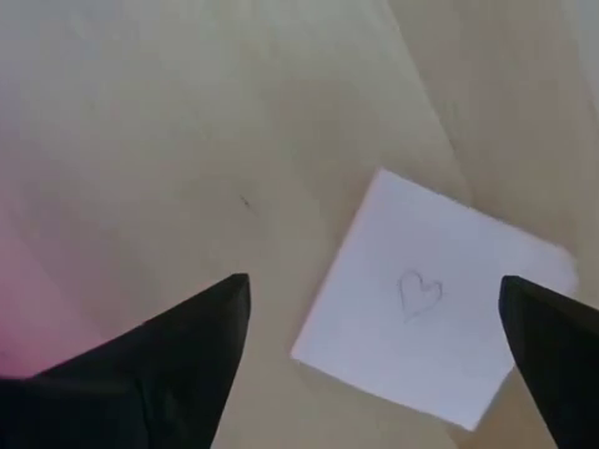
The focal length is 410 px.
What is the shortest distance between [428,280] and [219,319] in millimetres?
78

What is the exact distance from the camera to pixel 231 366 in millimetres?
95

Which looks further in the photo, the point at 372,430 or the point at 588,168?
the point at 372,430

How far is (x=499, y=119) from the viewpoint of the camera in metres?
0.126

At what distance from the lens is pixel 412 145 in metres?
0.130

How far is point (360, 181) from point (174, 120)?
6.2 cm

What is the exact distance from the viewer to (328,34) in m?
0.122

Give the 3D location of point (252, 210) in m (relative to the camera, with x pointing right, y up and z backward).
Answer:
(-0.015, 0.005, -0.139)

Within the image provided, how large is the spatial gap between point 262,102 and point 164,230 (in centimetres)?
5.5

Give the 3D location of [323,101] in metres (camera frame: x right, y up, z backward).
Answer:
(0.008, 0.039, -0.128)

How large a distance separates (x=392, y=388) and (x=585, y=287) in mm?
83

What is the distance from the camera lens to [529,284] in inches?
3.62

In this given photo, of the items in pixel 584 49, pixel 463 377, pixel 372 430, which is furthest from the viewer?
pixel 372 430

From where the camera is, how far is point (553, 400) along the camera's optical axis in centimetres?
7.9

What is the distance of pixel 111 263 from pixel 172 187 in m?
0.036

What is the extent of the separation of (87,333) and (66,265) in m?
0.027

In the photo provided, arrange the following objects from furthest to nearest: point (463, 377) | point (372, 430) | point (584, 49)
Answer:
point (372, 430) > point (463, 377) > point (584, 49)

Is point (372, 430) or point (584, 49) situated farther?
point (372, 430)

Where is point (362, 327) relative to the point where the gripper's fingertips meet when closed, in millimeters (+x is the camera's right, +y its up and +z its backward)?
(1, -18, -35)

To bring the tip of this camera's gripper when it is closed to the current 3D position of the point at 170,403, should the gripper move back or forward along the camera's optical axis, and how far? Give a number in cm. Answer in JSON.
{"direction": "back", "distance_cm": 3.9}

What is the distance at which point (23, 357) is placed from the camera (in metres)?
0.160

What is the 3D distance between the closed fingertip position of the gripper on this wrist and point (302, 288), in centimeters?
4.5

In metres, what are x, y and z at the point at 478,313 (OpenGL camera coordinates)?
(0.063, -0.031, -0.136)

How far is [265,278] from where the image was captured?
14.6cm

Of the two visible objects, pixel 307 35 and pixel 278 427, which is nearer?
pixel 307 35

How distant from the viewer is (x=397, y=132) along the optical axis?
129mm

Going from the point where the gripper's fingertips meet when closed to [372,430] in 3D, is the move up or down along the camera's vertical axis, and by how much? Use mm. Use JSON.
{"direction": "down", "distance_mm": 67}
